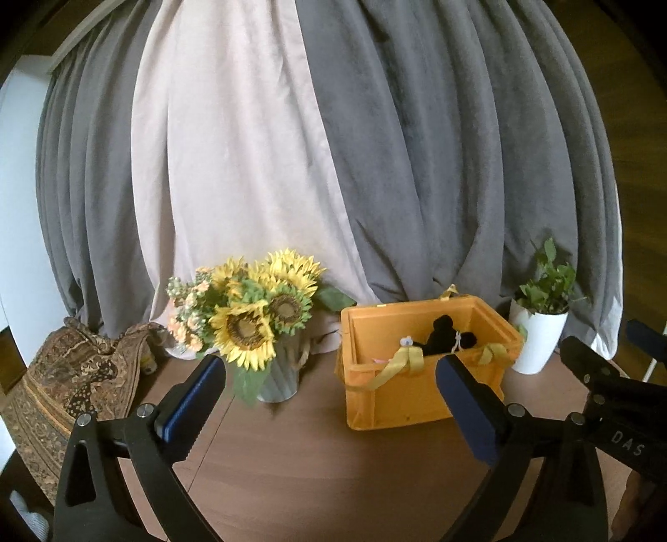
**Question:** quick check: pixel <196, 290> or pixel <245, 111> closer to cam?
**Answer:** Pixel <196, 290>

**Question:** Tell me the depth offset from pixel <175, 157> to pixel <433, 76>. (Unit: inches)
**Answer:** -2.5 inches

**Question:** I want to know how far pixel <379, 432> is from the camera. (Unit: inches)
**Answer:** 14.1 inches

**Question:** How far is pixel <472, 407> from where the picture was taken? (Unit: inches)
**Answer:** 2.8 inches

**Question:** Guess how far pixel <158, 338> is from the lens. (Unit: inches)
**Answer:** 21.4 inches

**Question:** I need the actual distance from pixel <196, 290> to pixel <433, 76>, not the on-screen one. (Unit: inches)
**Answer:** 22.7 inches

